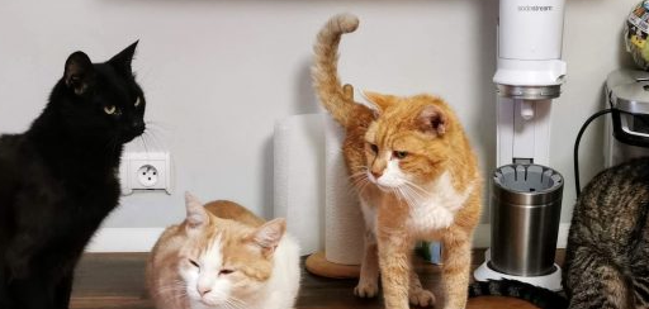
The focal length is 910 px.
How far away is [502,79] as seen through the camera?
1.65 metres

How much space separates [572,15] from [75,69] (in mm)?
991

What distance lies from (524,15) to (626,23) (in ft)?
0.85

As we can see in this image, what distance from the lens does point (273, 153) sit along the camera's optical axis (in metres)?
1.84

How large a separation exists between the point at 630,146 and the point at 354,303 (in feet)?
1.80

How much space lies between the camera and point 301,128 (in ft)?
5.65

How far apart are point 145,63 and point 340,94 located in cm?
43

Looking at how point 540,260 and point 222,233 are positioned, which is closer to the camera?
point 222,233

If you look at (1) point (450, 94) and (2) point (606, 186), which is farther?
(1) point (450, 94)

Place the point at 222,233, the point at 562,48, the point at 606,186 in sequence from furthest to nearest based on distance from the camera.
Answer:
the point at 562,48 > the point at 606,186 > the point at 222,233

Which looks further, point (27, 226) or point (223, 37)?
point (223, 37)

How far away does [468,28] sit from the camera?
1.81m

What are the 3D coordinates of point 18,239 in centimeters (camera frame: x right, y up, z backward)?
(-45, -13, -132)

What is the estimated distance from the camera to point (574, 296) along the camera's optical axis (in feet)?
4.78

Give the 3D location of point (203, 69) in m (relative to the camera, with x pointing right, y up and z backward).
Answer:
(-0.24, 0.17, -1.81)

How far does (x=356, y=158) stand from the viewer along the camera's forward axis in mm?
1513

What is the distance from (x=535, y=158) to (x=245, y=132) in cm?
57

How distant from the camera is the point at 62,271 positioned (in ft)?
4.52

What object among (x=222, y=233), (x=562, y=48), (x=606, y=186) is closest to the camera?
(x=222, y=233)

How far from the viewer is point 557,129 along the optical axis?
186 cm

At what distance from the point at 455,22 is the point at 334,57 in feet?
1.06

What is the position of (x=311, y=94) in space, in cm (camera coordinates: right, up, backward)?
(-3, 12, -183)

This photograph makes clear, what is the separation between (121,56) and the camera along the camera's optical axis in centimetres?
142
